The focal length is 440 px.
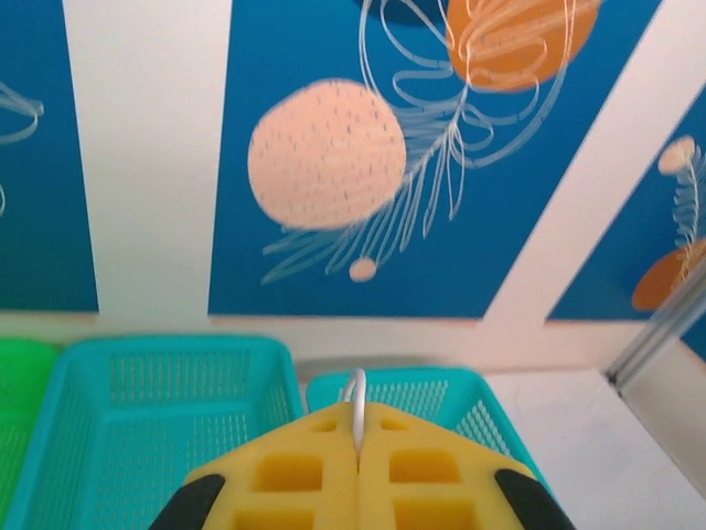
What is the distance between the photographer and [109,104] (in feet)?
1.240

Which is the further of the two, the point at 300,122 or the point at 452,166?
the point at 452,166

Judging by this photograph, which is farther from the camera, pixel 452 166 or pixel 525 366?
pixel 525 366

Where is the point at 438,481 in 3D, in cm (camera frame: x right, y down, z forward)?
(1.4, 3.7, 7.4)

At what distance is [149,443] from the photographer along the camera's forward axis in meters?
0.524

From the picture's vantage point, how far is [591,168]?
0.549 meters

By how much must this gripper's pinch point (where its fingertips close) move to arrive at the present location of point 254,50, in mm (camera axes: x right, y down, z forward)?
(-89, -223, 285)

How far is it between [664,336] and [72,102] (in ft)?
3.168

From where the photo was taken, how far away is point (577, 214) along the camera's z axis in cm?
59.2

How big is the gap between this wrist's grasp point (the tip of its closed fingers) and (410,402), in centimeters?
54.8

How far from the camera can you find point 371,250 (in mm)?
547

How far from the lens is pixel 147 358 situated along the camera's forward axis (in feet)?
1.717

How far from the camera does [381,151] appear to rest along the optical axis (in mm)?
467

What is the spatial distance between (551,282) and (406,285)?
242 millimetres

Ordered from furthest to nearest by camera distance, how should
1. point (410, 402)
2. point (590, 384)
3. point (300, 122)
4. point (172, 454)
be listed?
point (590, 384) > point (410, 402) > point (172, 454) > point (300, 122)

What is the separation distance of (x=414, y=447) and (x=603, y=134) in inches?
22.38

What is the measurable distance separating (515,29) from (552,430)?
602 millimetres

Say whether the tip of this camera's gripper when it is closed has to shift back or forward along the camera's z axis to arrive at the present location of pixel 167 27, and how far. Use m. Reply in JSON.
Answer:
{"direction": "forward", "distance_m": 0.260}

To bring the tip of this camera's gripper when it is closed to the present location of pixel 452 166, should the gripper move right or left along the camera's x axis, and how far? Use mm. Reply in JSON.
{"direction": "right", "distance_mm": 113}

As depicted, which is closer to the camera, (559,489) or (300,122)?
(300,122)

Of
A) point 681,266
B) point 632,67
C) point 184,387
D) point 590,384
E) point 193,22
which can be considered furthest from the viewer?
point 590,384

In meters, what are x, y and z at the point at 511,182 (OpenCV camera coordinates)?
(0.194, -0.100, 0.533)

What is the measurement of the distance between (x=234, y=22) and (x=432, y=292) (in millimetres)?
414

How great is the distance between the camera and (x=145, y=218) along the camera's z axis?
451 millimetres

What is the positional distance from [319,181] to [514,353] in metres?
0.503

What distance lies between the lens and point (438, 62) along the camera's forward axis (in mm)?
422

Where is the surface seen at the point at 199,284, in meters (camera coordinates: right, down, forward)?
(-0.185, 0.024, 0.518)
